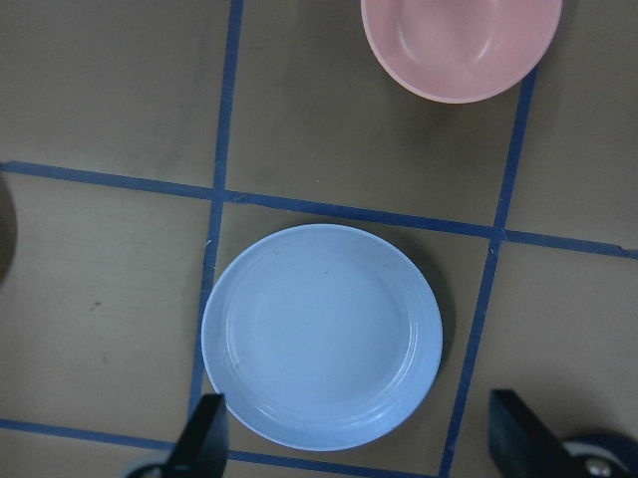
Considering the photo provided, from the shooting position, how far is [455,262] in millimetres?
397

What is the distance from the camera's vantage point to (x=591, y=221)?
0.39 meters

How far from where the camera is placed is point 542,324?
40.6 centimetres

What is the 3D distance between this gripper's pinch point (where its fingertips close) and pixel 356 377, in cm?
26.4

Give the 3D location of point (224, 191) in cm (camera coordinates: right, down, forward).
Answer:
(-8.4, -3.7, 38.8)

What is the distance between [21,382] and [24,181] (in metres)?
0.18

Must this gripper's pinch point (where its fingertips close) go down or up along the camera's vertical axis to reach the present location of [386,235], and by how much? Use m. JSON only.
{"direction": "up", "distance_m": 0.060}

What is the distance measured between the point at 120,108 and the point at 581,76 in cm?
37.5

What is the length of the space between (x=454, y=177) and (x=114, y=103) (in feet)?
0.94

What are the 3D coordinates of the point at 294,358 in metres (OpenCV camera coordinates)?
(-0.027, 0.109, 0.411)

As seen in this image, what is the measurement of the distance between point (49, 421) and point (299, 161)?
1.095 feet

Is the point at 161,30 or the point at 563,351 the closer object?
the point at 161,30

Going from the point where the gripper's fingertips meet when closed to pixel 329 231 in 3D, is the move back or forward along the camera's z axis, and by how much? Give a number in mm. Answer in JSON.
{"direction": "forward", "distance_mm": 219}

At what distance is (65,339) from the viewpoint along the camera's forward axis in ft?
1.35

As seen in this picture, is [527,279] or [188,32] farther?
[527,279]

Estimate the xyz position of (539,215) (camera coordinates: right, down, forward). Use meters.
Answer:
(0.182, -0.017, 0.390)

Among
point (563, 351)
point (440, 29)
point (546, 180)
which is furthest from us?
point (563, 351)

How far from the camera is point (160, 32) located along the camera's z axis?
1.202ft

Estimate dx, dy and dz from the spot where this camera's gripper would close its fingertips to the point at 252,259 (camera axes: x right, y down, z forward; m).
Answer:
(-0.071, -0.040, 0.225)

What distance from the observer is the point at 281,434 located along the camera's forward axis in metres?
0.41

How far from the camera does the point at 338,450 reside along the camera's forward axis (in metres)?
0.43

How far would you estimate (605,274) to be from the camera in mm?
398

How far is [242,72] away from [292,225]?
13.1cm

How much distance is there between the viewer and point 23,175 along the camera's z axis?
38.6 centimetres

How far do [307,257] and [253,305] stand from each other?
0.06m

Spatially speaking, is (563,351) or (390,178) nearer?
(390,178)

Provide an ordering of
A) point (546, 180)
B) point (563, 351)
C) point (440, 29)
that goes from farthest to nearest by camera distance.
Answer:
1. point (563, 351)
2. point (546, 180)
3. point (440, 29)
